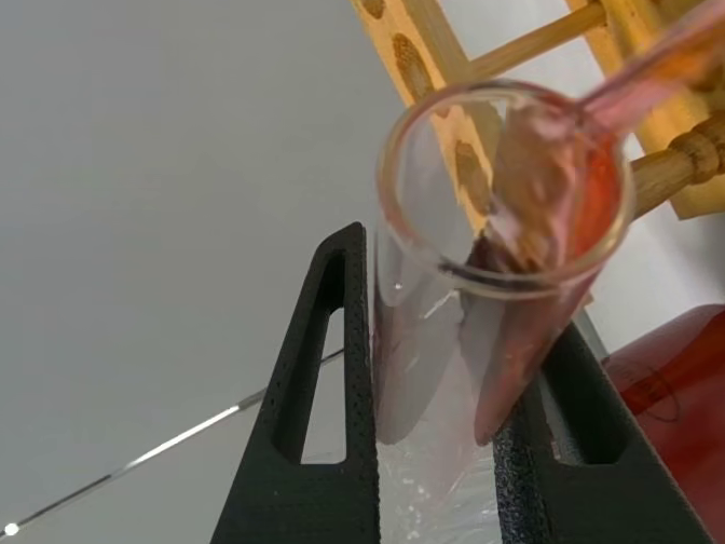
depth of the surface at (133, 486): 37 centimeters.
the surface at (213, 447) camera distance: 38 centimeters.
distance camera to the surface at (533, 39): 21 centimeters.
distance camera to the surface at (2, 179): 37 centimeters.
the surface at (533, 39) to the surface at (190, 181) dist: 22 centimeters.
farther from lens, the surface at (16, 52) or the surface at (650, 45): The surface at (16, 52).
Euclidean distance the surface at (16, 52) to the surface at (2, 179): 7 centimeters.
